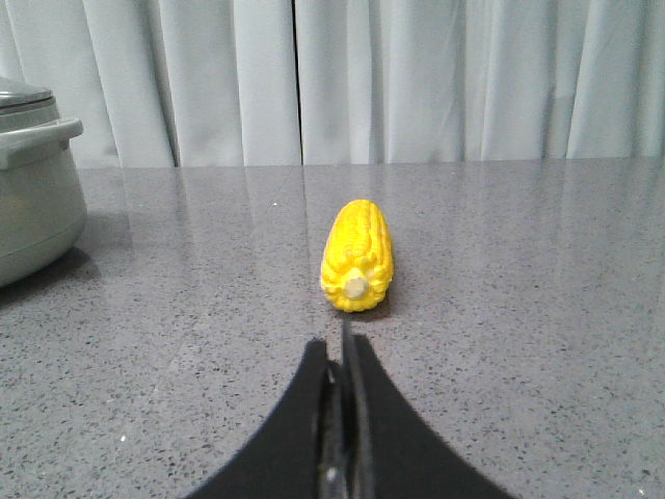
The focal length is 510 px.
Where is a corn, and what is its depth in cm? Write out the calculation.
Location: (356, 264)
Edge pixels: (323, 255), (391, 255)
Span in the image = 391 − 323 = 68 px
Physical span ≈ 4.6 cm
Distance from the camera = focal length × physical span ÷ span in the image = 510 × 4.6 ÷ 68 = 34.5 cm
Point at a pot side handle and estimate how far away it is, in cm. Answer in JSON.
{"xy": [24, 146], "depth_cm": 35.6}
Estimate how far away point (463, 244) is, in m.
0.458
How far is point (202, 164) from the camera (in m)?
0.793
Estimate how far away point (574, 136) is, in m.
0.740
